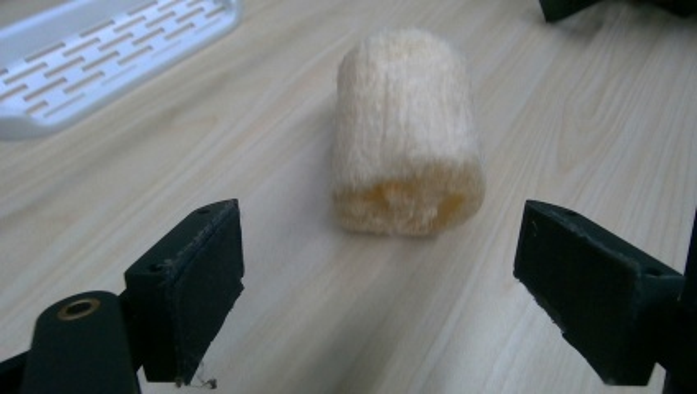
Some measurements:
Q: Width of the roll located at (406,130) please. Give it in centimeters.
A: Roughly 5.3 cm.
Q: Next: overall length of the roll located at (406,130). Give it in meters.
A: Approximately 0.087 m.
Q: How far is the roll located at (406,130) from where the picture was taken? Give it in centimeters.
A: 12.1 cm from the camera.
